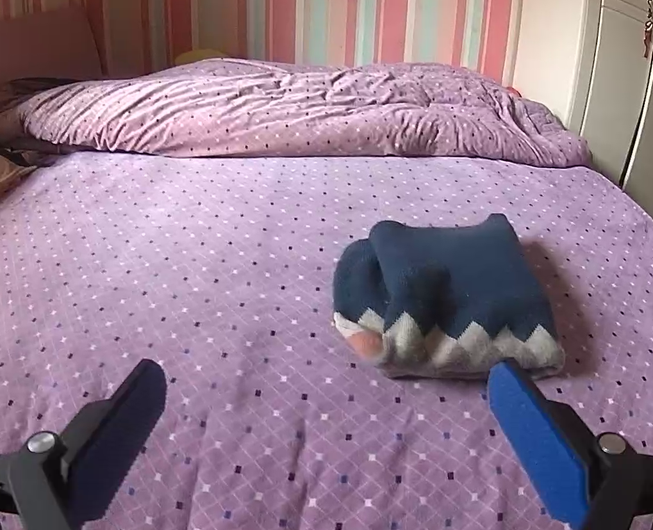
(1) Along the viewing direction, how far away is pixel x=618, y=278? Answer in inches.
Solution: 23.8
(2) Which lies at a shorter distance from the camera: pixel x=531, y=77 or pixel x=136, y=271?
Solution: pixel x=136, y=271
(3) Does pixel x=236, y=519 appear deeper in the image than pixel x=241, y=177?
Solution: no
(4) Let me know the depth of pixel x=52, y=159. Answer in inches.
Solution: 39.8
